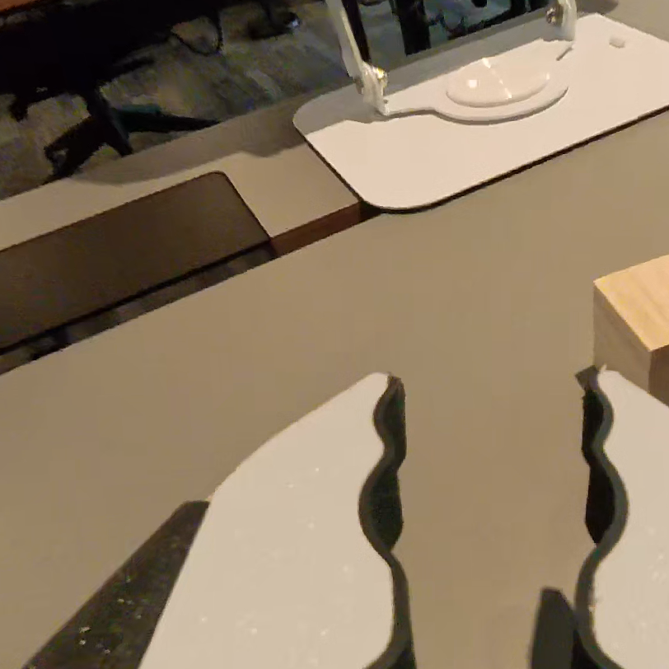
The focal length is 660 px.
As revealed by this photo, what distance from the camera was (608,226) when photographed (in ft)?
0.962

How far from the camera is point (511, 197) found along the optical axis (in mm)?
333

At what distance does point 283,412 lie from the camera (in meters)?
0.262

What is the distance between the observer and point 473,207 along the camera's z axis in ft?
1.101

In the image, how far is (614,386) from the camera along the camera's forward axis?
0.365 ft

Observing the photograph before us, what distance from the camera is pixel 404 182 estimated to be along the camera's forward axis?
1.193ft

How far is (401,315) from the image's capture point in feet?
0.938

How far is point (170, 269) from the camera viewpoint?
364 mm
